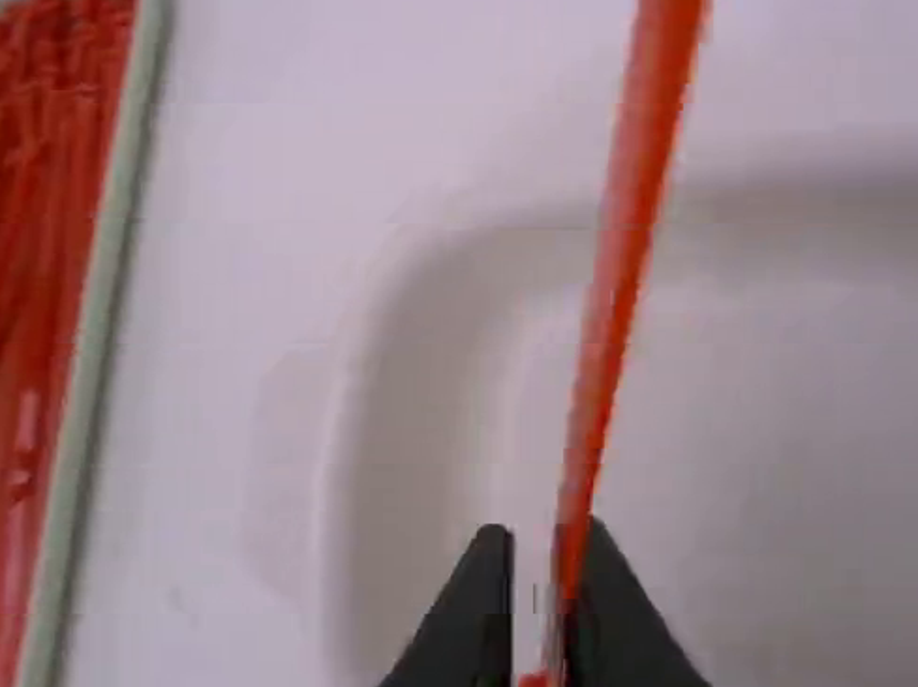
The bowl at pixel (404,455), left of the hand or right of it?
Left.
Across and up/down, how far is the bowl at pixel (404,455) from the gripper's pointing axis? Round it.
Left 3 centimeters, down 5 centimeters.
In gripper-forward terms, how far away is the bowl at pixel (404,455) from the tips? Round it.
Roughly 8 centimeters.
